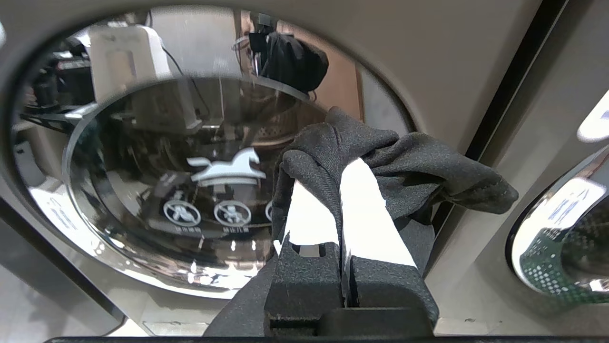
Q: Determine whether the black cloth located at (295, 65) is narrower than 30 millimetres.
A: no
